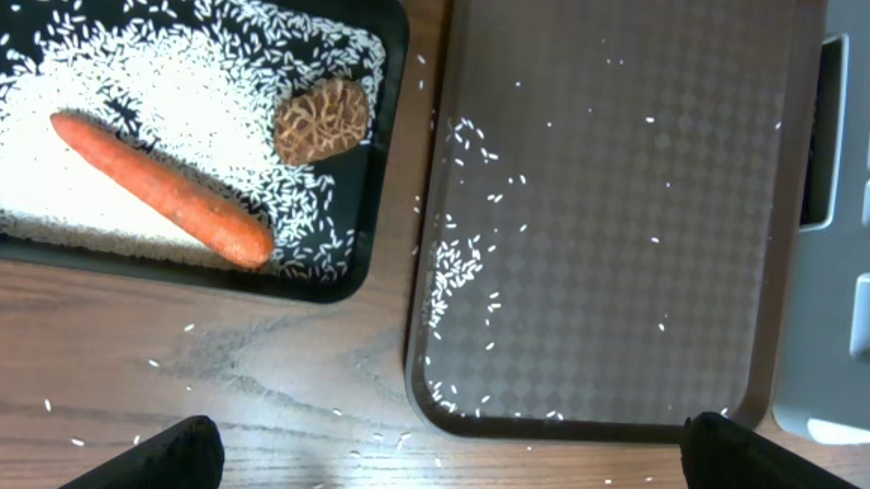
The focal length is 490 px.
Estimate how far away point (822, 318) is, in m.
0.373
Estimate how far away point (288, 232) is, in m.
0.308
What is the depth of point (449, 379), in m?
0.338
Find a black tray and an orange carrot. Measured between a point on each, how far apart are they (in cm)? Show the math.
Black tray: pixel (635, 280), depth ~ 36.9 cm
Orange carrot: pixel (220, 226), depth ~ 27.5 cm
Difference across the image ~ 27.1 cm
Depth difference = 36.9 - 27.5 = 9.4 cm
Distance = sqrt(difference across the image**2 + depth difference**2) = sqrt(27.1**2 + 9.4**2) = 28.7 cm
